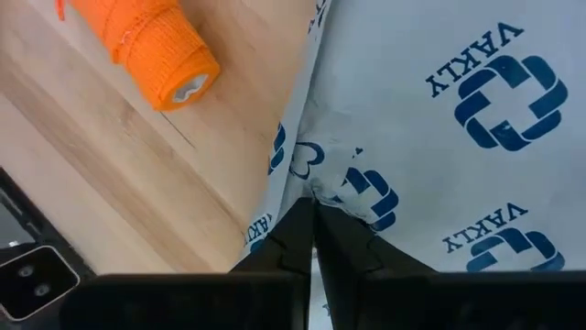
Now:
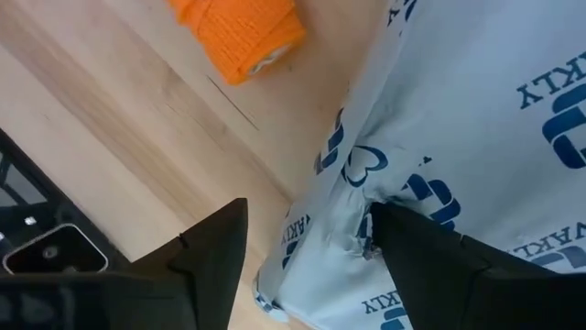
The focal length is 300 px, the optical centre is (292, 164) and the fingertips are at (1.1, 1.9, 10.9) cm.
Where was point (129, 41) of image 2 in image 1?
[95, 82]
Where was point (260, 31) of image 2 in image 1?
[171, 65]
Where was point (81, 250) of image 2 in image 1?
[55, 269]
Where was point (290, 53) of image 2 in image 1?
[214, 84]
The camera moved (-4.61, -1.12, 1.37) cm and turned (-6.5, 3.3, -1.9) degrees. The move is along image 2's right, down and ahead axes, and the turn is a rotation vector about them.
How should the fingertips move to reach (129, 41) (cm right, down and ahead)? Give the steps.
In image 1: (95, 82)
Lens distortion: small
Without the rotation = (95, 82) rotated by (6.5, -3.3, 1.9) degrees = (64, 32)
Disparity in x = 64 - 129 = -65 px
Pixels from centre = 64 - 292 = -228 px
Depth = (focal length · move right - pixels from centre · move ahead) / disparity = (300 · (-4.61) - (-228) · 1.37) / (-65) = (-1383 - (-312.36)) / (-65) = -1070.64 / (-65) = 16.5 cm
Right of the camera = (x - centre x) · depth / focal length = (129 - 292) · 16.5 / 300 = -9.0 cm
Down from the camera = (y - centre y) · depth / focal length = (41 - 164) · 16.5 / 300 = -6.8 cm
Offset = (right, down, depth) - fingertips = (-9.0, -6.8, 16.5) - (1.1, 1.9, 10.9) = (-10.1, -8.7, 5.6) cm
Between the fingers? no
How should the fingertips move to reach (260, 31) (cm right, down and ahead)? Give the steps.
In image 1: (171, 65)
Lens distortion: small
Without the rotation = (171, 65) rotated by (6.5, -3.3, 1.9) degrees = (148, 18)
Disparity in x = 148 - 260 = -112 px
Pixels from centre = 148 - 292 = -144 px
Depth = (focal length · move right - pixels from centre · move ahead) / disparity = (300 · (-4.61) - (-144) · 1.37) / (-112) = (-1383 - (-197.28)) / (-112) = -1185.72 / (-112) = 10.6 cm
Right of the camera = (x - centre x) · depth / focal length = (260 - 292) · 10.6 / 300 = -1.1 cm
Down from the camera = (y - centre y) · depth / focal length = (31 - 164) · 10.6 / 300 = -4.7 cm
Offset = (right, down, depth) - fingertips = (-1.1, -4.7, 10.6) - (1.1, 1.9, 10.9) = (-2.2, -6.6, -0.3) cm
Between the fingers? no
